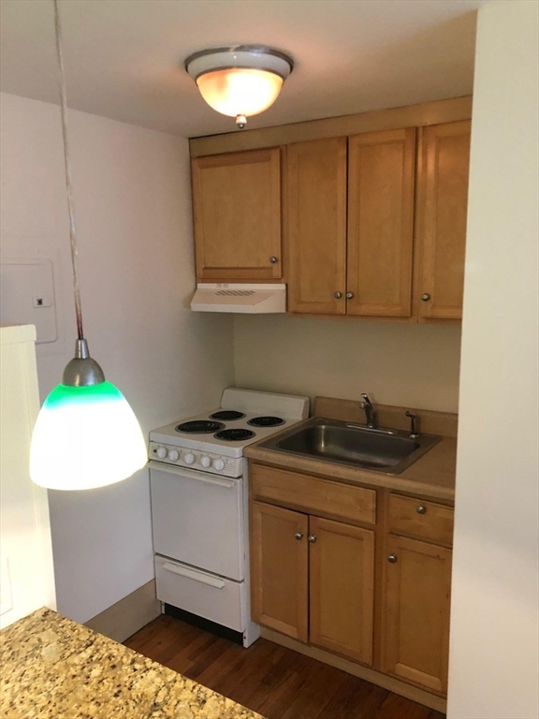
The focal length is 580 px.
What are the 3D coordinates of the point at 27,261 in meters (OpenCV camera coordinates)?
(-0.93, -0.38, 2.21)

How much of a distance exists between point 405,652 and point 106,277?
2009 millimetres

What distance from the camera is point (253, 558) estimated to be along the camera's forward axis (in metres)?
2.67

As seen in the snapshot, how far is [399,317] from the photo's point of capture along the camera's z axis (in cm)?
248

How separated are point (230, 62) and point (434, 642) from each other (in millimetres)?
2184

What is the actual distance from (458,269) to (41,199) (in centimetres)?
167

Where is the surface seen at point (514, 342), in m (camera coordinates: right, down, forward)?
(0.67, -0.05, 1.58)

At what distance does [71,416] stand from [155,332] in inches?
72.2

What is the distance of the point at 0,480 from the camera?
58.6 inches

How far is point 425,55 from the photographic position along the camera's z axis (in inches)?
69.6

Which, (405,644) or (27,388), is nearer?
(27,388)

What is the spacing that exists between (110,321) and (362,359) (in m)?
1.26

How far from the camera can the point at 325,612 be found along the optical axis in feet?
8.23

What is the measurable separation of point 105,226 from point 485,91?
5.36 ft

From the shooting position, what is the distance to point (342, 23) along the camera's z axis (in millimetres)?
1515

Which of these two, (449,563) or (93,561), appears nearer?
(449,563)

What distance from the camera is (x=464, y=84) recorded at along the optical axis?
2.07m

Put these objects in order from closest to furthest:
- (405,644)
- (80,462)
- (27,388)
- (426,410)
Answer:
(80,462) → (27,388) → (405,644) → (426,410)

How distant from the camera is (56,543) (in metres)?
2.42

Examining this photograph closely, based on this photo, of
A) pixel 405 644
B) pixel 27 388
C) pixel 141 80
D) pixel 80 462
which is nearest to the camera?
pixel 80 462

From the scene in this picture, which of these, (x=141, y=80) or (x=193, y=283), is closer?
(x=141, y=80)

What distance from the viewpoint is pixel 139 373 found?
2.73 meters

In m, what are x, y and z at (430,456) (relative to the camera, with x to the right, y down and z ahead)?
(0.69, 0.41, 2.46)
